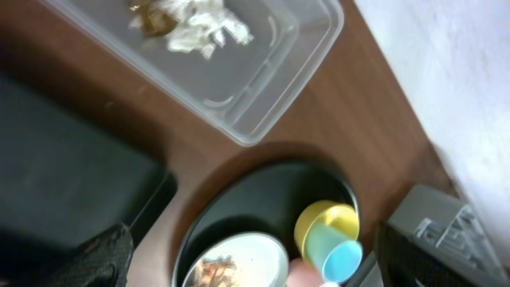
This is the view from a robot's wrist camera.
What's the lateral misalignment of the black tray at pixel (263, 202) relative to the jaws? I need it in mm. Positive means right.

13

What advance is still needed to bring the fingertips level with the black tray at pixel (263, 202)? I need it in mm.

266

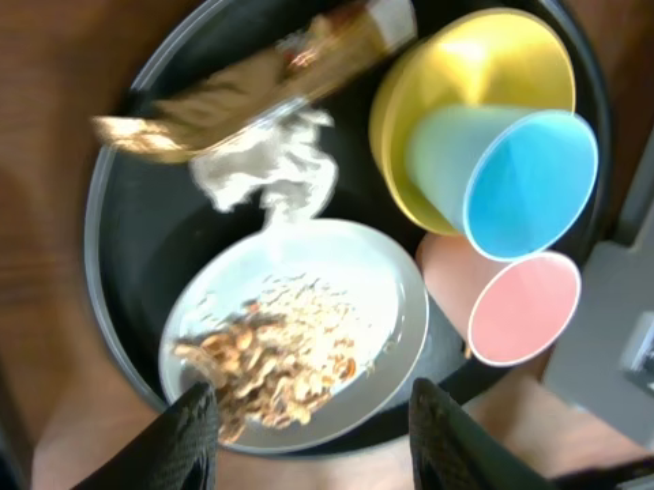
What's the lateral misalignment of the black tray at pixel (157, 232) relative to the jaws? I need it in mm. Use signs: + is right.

-93

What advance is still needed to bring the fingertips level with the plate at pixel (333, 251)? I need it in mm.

189

